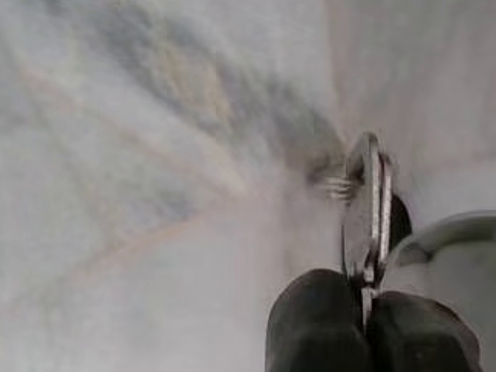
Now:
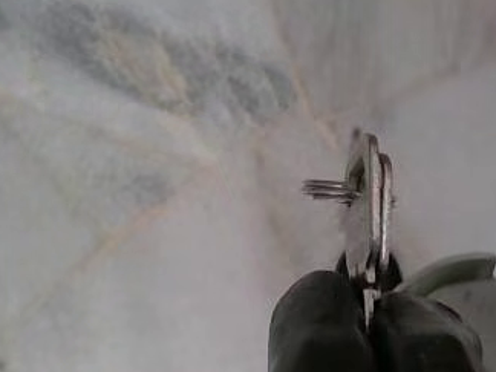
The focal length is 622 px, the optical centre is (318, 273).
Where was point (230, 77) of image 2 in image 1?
[275, 113]
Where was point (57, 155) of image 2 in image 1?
[85, 152]
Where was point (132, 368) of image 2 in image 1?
out of view
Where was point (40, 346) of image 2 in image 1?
[26, 340]
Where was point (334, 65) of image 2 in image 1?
[380, 123]
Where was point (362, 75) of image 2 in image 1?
[405, 140]
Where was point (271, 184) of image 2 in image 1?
[295, 226]
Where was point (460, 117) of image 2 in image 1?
[490, 199]
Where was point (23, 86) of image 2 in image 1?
[65, 76]
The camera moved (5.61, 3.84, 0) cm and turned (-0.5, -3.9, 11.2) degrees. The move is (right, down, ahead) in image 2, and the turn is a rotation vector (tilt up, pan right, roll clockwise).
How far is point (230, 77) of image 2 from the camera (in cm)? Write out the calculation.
Match in image 1: (275, 113)
Lens distortion: small
Without the rotation = (275, 113) rotated by (0.5, 3.9, -11.2) degrees = (286, 115)
Disparity in x = 286 - 230 = 56 px
Pixels from centre = 286 - 318 = -32 px
Depth = (focal length * move right - pixels from centre * move ahead) / disparity = (622 * 5.61 - (-32) * 0) / 56 = (3489.42 - 0) / 56 = 3489.42 / 56 = 62.3 cm
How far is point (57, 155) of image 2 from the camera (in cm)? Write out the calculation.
Match in image 1: (85, 152)
Lens distortion: small
Without the rotation = (85, 152) rotated by (0.5, 3.9, -11.2) degrees = (113, 192)
Disparity in x = 113 - 57 = 56 px
Pixels from centre = 113 - 318 = -205 px
Depth = (focal length * move right - pixels from centre * move ahead) / disparity = (622 * 5.61 - (-205) * 0) / 56 = (3489.42 - 0) / 56 = 3489.42 / 56 = 62.3 cm
